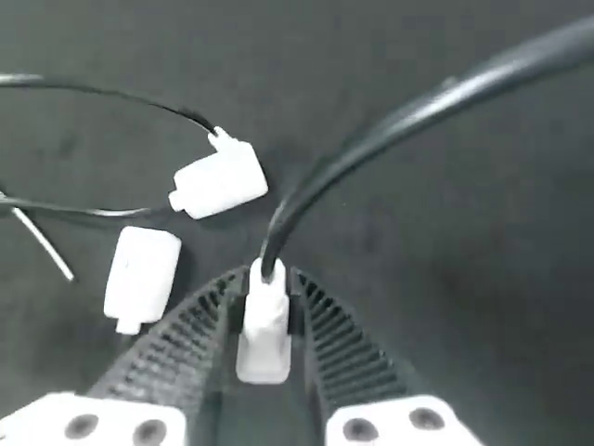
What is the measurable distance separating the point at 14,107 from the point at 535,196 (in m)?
0.359

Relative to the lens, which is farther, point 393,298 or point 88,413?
point 393,298

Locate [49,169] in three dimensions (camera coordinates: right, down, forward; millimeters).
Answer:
(-173, -36, 285)

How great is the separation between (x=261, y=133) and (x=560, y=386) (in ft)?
0.720

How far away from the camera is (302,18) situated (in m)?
0.305

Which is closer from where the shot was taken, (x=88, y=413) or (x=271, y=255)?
(x=88, y=413)

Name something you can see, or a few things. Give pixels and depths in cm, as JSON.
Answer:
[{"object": "small white two-prong plug", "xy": [266, 327], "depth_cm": 11.7}, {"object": "white block", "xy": [142, 265], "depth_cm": 23.3}]

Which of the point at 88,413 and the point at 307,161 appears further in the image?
the point at 307,161

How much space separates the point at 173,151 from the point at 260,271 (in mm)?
188

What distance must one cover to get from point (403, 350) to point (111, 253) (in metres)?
0.181

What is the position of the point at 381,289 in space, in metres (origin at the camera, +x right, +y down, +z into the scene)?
(0.042, 0.037, 0.232)

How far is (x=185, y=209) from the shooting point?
0.828ft

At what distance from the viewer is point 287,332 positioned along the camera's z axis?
0.123 metres

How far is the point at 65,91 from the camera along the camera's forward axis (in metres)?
0.307

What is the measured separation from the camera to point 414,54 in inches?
11.14

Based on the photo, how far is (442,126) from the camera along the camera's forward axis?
0.858 feet

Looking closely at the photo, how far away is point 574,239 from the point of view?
22.9 centimetres

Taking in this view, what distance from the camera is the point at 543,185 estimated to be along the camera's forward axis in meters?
0.241
